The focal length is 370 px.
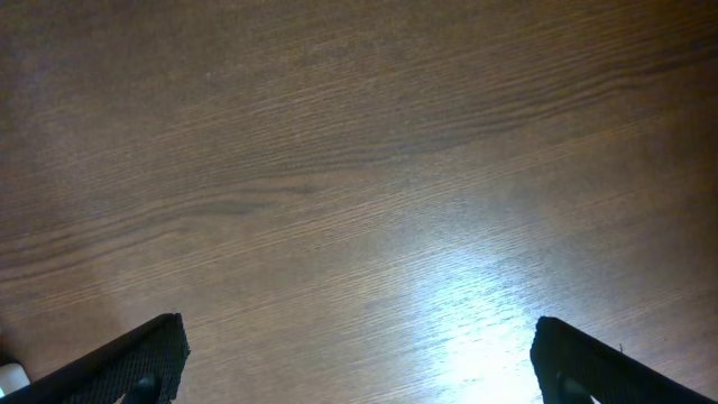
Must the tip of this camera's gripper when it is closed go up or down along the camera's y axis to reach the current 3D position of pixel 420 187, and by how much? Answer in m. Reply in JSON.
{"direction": "up", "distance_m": 0.044}

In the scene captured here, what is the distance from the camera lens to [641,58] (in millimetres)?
279

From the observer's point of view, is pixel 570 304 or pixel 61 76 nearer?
pixel 61 76

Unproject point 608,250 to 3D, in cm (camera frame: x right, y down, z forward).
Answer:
(21.2, 4.2, 30.2)

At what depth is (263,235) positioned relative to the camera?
0.884 ft

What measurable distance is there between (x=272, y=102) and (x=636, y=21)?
0.922ft

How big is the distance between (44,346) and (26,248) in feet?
0.244

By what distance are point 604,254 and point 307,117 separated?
26.7cm

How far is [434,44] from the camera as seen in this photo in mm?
261

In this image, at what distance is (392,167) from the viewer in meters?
0.271

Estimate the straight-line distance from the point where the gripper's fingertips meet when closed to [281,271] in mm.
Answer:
190

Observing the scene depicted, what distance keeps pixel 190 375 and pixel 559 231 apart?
31.5cm

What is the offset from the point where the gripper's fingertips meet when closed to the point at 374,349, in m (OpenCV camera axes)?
(0.015, 0.085, 0.199)

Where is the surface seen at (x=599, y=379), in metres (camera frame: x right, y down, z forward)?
(0.047, 0.034, 0.069)

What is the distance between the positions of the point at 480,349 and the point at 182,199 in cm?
26.5

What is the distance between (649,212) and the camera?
0.986ft

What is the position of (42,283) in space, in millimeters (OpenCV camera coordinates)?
(-225, 59, 258)

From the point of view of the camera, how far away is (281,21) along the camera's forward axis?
24.8 cm

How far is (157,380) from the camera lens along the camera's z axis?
0.273 feet

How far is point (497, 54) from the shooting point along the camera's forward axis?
0.267m

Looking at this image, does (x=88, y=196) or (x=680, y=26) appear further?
(x=680, y=26)

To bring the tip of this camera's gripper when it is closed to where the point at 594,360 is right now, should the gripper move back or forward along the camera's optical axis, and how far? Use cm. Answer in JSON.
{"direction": "back", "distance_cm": 2.4}

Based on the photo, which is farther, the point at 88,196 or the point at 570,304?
the point at 570,304

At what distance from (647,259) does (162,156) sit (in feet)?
1.302

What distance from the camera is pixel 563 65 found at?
273 mm
